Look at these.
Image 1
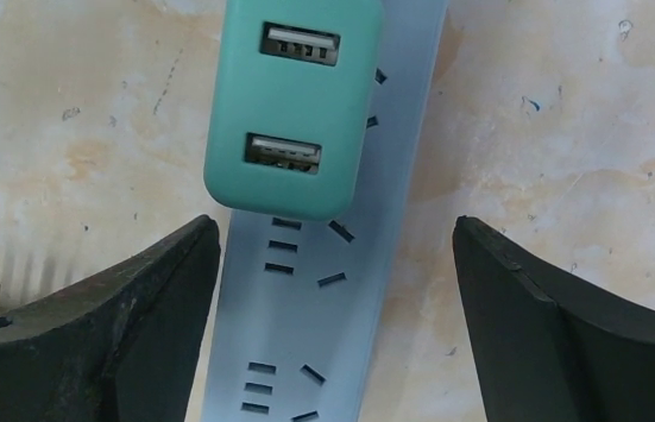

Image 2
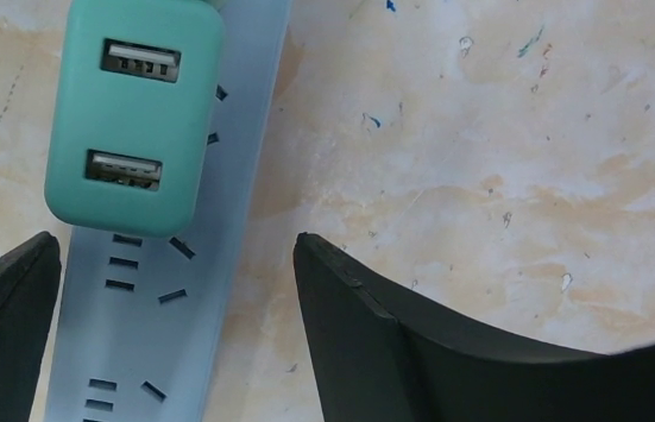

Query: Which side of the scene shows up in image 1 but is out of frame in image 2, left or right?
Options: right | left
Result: left
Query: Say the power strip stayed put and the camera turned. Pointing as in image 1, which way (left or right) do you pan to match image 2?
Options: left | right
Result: right
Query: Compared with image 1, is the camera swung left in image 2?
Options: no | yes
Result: no
